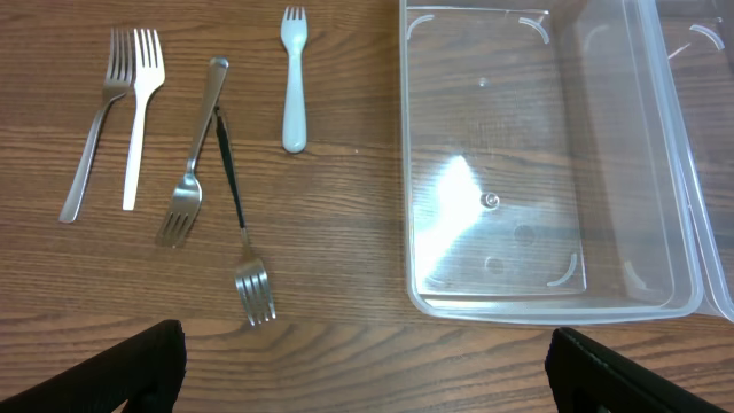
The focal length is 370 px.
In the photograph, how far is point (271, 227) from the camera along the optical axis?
0.325 metres

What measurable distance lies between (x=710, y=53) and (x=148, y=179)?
0.573m

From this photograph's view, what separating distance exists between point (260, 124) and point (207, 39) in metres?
0.108

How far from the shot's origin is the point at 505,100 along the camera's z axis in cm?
36.4

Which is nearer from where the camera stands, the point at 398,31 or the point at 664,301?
the point at 664,301

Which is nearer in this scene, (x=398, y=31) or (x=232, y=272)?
(x=232, y=272)

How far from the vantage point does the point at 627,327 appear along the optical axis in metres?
0.318

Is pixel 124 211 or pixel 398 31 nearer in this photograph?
pixel 124 211

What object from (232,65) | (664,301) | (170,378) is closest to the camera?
(170,378)

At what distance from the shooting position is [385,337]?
30.8 cm

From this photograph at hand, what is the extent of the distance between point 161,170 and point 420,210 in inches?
9.26

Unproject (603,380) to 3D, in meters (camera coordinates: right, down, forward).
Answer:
(0.047, 0.034, 0.073)

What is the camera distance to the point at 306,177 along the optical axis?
337 mm

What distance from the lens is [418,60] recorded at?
37.0cm

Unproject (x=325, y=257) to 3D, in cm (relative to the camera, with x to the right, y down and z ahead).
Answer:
(-3.7, 4.3, 32.1)

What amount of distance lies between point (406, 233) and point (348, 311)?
8.3cm

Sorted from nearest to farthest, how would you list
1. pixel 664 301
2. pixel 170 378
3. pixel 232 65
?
pixel 170 378 → pixel 664 301 → pixel 232 65

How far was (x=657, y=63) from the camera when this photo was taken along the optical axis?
0.873 feet

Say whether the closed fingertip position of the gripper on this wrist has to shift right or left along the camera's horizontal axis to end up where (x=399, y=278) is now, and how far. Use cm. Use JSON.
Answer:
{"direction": "right", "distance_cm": 2.8}

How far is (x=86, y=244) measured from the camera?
314 mm

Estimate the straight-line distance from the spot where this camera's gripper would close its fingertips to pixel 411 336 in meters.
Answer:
0.228

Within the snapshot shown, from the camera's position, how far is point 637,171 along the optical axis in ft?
0.933

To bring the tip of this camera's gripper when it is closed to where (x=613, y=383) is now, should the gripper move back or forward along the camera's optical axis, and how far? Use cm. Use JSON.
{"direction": "back", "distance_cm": 2.5}

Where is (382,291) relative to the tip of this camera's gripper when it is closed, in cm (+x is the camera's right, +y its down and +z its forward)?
(1.3, 3.8, 22.1)

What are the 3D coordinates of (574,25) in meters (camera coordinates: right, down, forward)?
(0.215, -0.190, 0.385)

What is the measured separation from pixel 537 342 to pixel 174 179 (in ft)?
1.131

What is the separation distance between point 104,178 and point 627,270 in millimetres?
473
